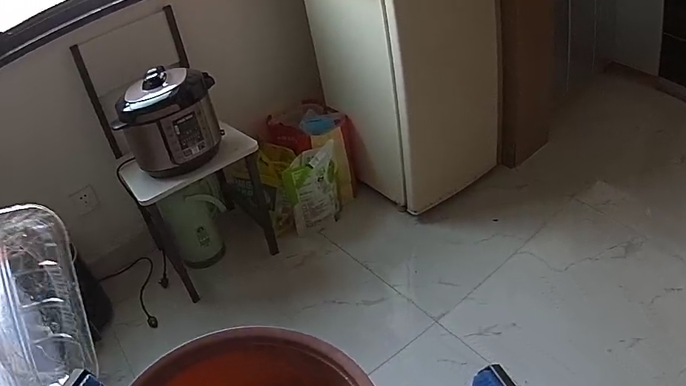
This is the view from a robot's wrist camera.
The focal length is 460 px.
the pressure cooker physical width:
29.1 cm.
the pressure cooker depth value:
116.5 cm.
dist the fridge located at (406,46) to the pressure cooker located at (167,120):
69.6 cm.
